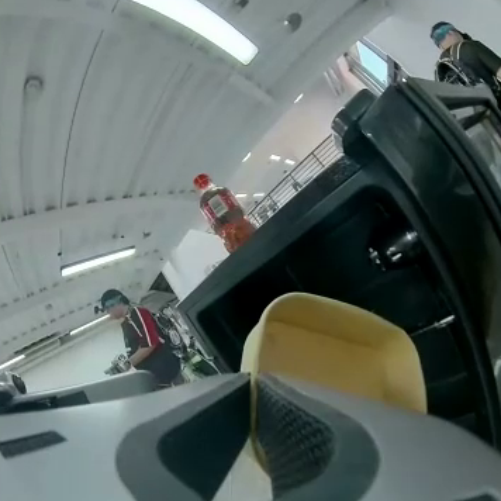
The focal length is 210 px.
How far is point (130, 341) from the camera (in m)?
1.47
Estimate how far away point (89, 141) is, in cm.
141.2
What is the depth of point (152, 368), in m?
1.44
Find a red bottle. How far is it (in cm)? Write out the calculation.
Pixel: (218, 204)
Edges: (207, 219), (235, 200)
Size in the image = √((235 - 207)² + (219 - 200)²) = 34 px
Actual size ≈ 5.4 cm
Depth = focal length × actual size / size in the image = 210 × 5.4 / 34 = 33.4 cm
